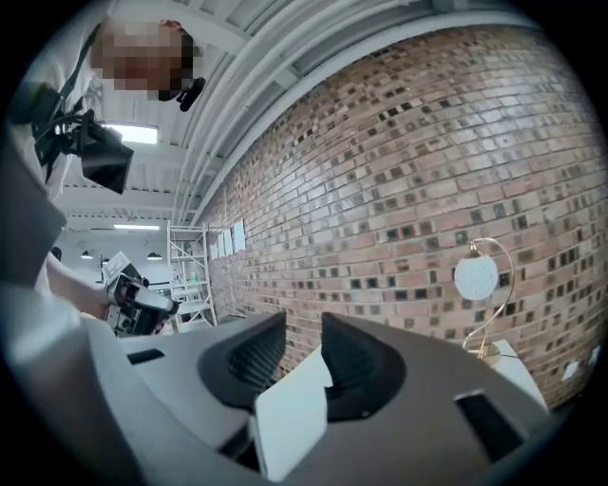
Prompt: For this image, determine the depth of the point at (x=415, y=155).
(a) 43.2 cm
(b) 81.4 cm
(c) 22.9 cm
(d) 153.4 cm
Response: (a) 43.2 cm

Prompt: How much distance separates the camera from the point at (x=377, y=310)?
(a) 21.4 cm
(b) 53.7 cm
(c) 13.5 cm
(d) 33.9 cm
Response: (b) 53.7 cm

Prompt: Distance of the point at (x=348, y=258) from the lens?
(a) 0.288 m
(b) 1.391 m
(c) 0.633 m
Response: (c) 0.633 m

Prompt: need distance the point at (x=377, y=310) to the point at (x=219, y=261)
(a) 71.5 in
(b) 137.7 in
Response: (a) 71.5 in

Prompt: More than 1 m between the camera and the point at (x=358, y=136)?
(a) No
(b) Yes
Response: (a) No

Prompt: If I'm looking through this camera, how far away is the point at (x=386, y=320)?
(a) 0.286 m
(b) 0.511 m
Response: (b) 0.511 m

